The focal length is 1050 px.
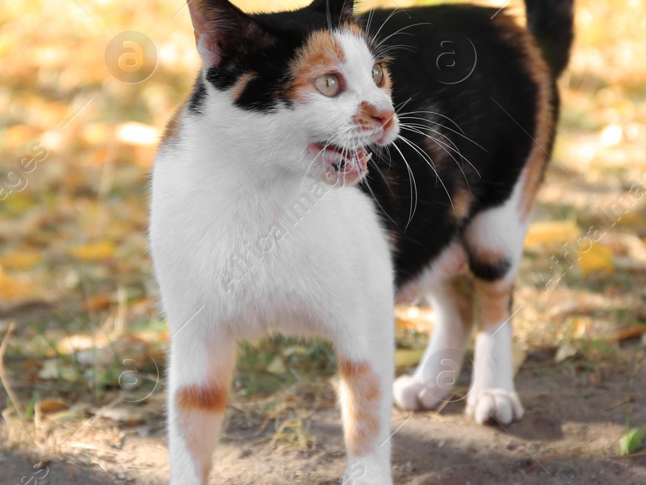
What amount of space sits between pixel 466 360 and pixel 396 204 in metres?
0.94

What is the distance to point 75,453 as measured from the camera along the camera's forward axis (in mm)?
2867

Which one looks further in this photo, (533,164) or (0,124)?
(0,124)

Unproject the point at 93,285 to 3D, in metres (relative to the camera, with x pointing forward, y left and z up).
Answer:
(4.03, 0.89, -0.16)

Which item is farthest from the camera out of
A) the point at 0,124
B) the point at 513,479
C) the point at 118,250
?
the point at 0,124

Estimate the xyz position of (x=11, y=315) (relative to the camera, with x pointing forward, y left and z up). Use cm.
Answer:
(381, 114, -27)

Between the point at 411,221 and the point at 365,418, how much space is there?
1.69 feet

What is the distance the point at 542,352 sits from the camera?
11.0 ft

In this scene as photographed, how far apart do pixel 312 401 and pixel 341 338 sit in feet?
2.42

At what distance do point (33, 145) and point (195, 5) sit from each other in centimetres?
338

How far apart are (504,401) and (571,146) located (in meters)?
2.42

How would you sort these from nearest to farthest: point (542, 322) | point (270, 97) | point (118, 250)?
point (270, 97), point (542, 322), point (118, 250)

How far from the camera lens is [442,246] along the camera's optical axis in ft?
9.33

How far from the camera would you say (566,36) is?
3264 millimetres

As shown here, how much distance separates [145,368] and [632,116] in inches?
119

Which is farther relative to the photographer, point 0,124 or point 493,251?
point 0,124

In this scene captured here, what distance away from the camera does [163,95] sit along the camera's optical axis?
18.9 ft

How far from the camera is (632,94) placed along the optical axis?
18.1 ft

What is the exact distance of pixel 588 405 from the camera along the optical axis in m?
3.00

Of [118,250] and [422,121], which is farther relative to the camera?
[118,250]

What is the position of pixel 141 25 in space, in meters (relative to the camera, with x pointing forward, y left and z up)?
(6.49, 1.14, 1.36)

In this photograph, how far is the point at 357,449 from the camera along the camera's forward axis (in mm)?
2491

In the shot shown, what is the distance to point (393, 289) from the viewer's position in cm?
258
